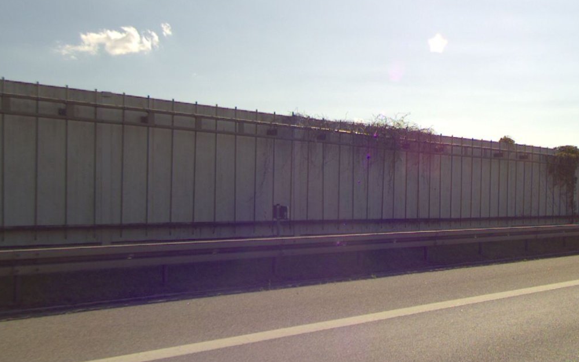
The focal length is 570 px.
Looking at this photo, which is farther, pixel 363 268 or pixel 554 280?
pixel 363 268

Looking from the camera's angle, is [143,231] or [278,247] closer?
[278,247]

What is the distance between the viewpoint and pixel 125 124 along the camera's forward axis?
10.2 meters

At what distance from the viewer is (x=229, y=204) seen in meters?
11.6

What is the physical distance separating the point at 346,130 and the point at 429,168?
314 cm

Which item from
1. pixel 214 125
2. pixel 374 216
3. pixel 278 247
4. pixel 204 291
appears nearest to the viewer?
pixel 204 291

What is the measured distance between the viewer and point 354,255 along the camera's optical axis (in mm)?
12389

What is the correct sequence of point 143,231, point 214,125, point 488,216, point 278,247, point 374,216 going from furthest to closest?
point 488,216 → point 374,216 → point 214,125 → point 143,231 → point 278,247

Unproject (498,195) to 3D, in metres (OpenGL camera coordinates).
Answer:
(6.25, -0.42, -16.65)

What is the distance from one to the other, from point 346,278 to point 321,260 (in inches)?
47.6

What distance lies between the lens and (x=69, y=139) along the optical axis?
9963 mm

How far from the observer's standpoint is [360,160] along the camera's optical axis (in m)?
13.5

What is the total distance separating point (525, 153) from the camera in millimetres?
17579

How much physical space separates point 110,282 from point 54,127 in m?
2.73

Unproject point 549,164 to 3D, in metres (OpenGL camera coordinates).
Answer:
(8.52, 0.54, -18.07)

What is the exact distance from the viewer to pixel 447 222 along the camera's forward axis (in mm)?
15328

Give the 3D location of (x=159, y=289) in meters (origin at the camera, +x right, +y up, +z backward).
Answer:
(-1.91, -1.57, -8.78)

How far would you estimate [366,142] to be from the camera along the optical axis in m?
13.7

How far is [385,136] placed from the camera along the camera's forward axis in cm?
1367

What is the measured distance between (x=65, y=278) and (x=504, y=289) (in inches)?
270

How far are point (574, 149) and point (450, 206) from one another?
6871 mm

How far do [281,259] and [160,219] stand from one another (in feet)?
7.74
